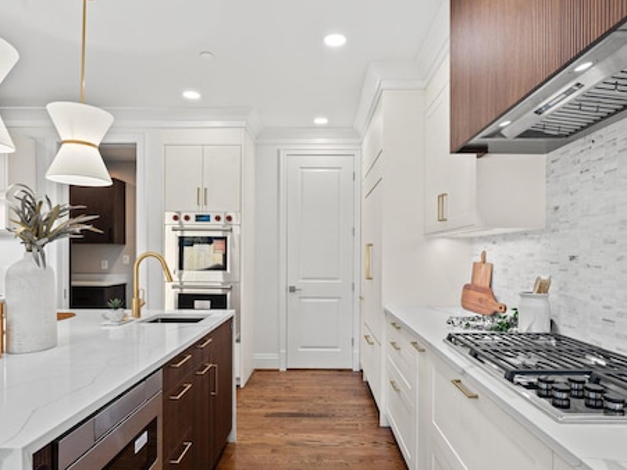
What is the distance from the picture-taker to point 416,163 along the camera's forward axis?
10.5 feet

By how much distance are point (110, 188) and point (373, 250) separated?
11.9ft

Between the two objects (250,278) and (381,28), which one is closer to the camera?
(381,28)

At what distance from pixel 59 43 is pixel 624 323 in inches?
139

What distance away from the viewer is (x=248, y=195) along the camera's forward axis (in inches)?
176

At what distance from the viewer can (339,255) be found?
16.0 ft

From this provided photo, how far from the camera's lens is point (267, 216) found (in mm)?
4924

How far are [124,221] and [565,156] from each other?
522cm

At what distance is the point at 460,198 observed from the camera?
238cm

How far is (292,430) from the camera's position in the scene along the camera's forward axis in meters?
3.12

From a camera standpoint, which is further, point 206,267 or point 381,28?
point 206,267

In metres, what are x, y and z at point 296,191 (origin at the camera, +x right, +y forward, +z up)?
(-0.18, 4.91, 0.48)

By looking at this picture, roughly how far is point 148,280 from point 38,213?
275cm

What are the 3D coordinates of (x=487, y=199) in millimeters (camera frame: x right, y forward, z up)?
(830, 2102, 167)

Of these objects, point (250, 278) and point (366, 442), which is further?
point (250, 278)

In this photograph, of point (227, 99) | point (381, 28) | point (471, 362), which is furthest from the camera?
point (227, 99)

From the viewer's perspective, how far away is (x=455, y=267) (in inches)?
127

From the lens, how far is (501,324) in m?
2.09

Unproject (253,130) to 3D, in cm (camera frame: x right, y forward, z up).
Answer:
(-62, 467, 109)

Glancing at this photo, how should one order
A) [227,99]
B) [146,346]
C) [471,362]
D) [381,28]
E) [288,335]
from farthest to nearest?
[288,335]
[227,99]
[381,28]
[146,346]
[471,362]

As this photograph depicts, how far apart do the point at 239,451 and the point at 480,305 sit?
178 cm

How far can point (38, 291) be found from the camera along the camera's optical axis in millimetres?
1583

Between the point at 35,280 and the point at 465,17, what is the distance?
195 cm
